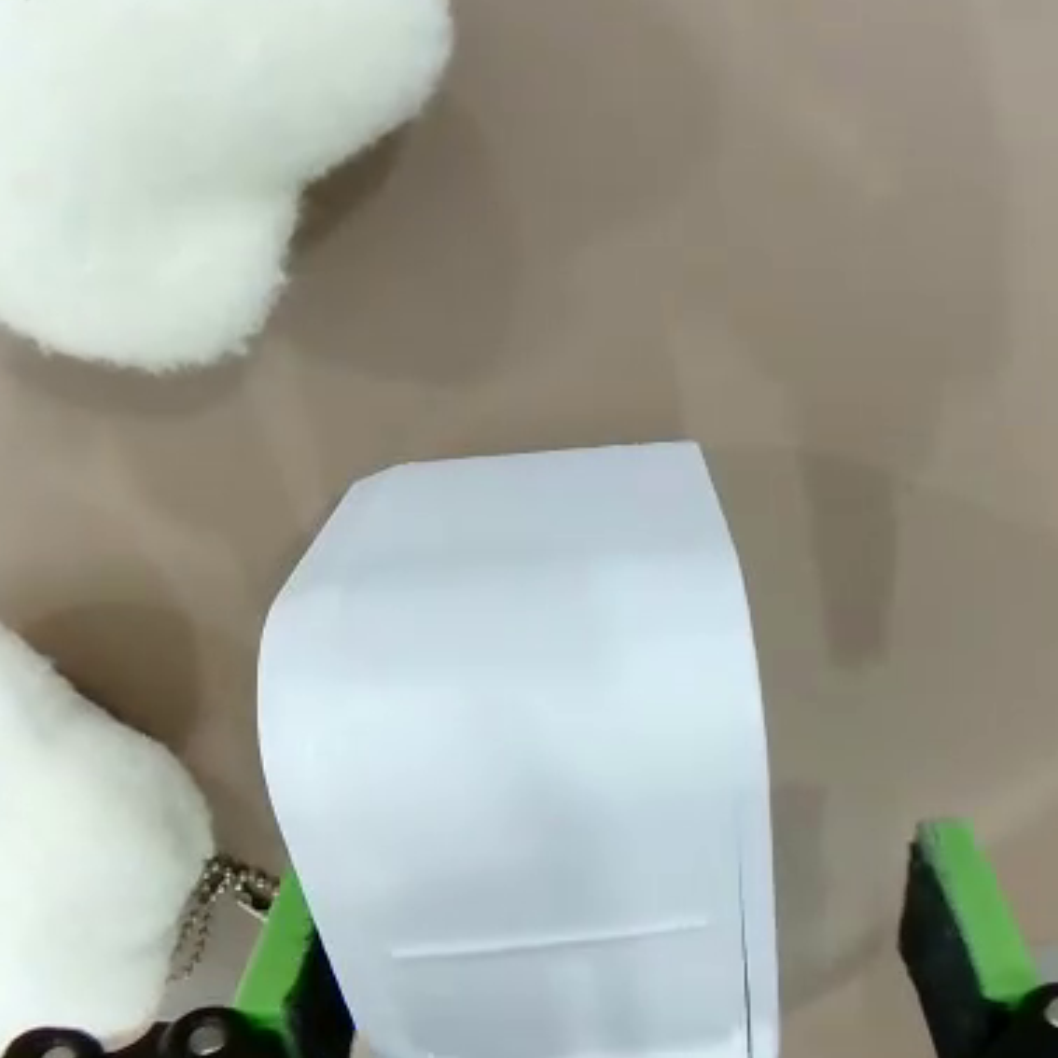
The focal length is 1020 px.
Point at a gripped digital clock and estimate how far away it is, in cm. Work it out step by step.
Pixel: (527, 843)
Edges: (288, 853), (771, 813)
Span in pixels = sqrt((771 - 288)^2 + (853 - 813)^2) = 485 px
True span: about 4.6 cm
Distance from the camera = focal length * true span / span in pixels = 1020 * 4.6 / 485 = 9.7 cm
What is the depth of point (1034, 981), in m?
0.099
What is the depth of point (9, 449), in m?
0.147
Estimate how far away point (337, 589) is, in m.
0.097
